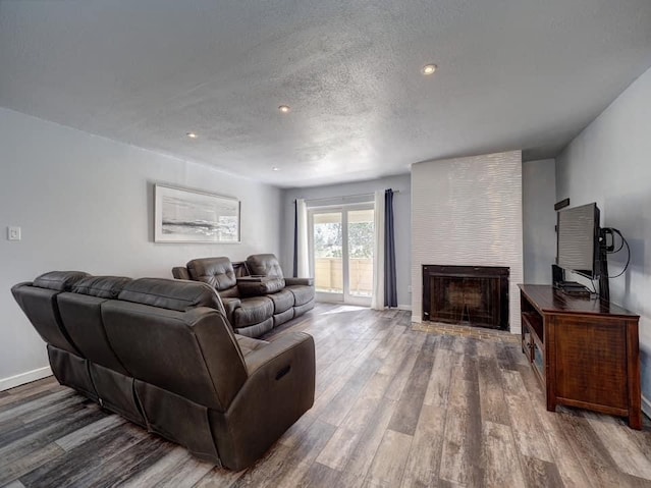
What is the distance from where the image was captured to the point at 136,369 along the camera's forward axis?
147 centimetres

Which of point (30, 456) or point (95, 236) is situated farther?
point (95, 236)

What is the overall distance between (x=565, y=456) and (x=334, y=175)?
162 inches

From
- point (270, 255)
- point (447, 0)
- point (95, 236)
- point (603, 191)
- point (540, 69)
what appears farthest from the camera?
point (270, 255)

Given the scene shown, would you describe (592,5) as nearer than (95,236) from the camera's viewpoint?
Yes

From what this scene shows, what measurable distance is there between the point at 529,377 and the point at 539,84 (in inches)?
93.1

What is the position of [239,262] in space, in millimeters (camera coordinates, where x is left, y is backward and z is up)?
(1442, -4569, -307)

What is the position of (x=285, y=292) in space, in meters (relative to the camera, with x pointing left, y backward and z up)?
(0.59, -4.00, -0.72)

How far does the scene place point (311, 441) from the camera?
63.4 inches

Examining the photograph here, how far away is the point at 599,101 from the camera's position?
2249 millimetres

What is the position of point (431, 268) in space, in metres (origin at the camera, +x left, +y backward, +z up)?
(-1.53, -3.91, -0.35)

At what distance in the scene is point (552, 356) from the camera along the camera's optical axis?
185 cm

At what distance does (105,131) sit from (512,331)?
5.24m

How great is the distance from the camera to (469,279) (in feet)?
12.2

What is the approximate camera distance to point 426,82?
196 cm

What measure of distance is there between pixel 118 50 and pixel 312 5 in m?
1.20

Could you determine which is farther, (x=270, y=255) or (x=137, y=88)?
(x=270, y=255)

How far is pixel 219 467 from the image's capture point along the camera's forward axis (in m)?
1.43

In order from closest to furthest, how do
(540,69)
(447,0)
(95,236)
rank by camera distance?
(447,0)
(540,69)
(95,236)

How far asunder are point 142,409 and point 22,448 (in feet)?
2.38

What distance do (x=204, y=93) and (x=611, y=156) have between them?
3407 millimetres

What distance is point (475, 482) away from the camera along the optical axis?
1.32m

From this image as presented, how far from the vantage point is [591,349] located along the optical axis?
1.78m
